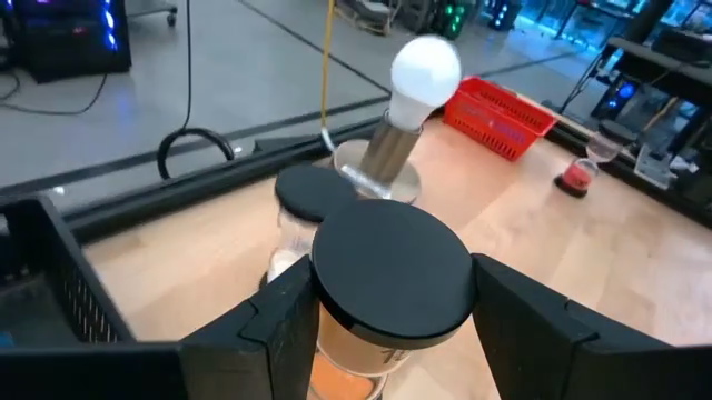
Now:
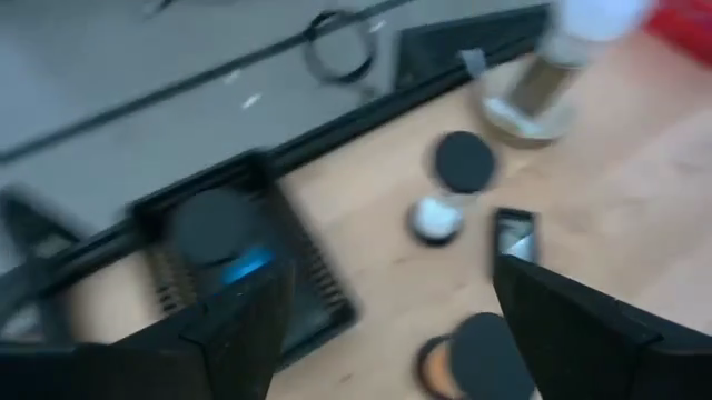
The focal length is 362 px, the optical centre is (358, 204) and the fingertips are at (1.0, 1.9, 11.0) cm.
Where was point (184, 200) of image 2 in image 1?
out of view
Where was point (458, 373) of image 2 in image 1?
out of view
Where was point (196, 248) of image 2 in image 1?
out of view
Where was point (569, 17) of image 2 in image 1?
[399, 79]
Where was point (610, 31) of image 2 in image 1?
[439, 97]
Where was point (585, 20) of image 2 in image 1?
[415, 85]
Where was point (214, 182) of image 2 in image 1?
out of view
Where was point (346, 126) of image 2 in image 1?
[183, 186]
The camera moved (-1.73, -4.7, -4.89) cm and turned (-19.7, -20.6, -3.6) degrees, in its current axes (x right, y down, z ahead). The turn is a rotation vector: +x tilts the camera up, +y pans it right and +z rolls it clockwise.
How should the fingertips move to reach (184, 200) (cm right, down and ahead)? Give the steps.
Same point in image 1: out of view, so can't triangulate
Depth by eye ≈ 27.3 cm
Right of the camera ≈ -13.3 cm
Down from the camera ≈ -0.3 cm
Offset = (right, down, depth) - fingertips = (-13.3, -0.3, 27.3) - (1.0, 1.9, 11.0) = (-14.3, -2.2, 16.3) cm
Is that point where the fingertips would close? no
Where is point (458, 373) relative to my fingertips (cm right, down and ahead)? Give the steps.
Same point in image 1: out of view, so can't triangulate
Depth by eye ≈ 16.9 cm
Right of the camera = (x - centre x) · depth / focal length = (458 - 358) · 16.9 / 362 = 4.7 cm
Down from the camera = (y - centre y) · depth / focal length = (373 - 204) · 16.9 / 362 = 7.9 cm
Offset = (right, down, depth) - fingertips = (4.7, 7.9, 16.9) - (1.0, 1.9, 11.0) = (3.7, 6.0, 5.9) cm
Is that point where the fingertips would close? no
